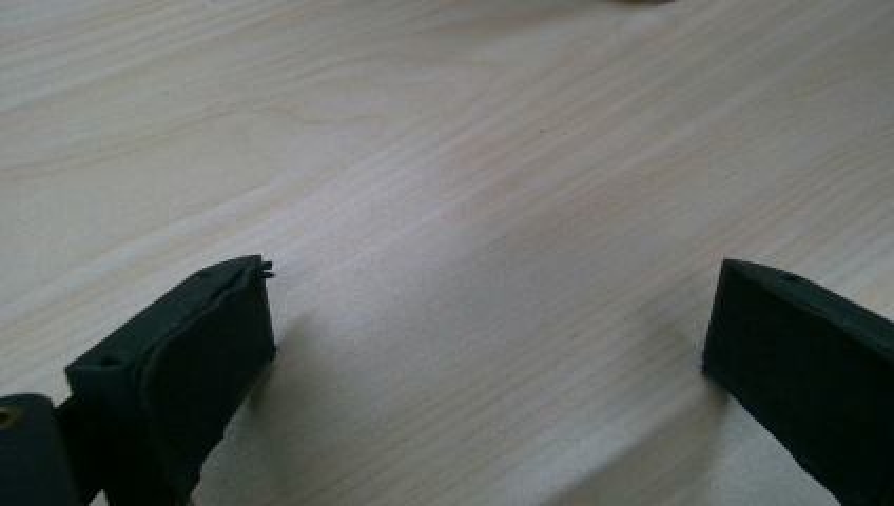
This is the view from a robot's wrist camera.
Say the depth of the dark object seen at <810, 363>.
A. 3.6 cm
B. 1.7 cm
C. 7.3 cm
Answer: C
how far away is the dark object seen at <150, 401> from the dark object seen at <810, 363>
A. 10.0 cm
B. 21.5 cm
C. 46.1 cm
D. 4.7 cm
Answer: A
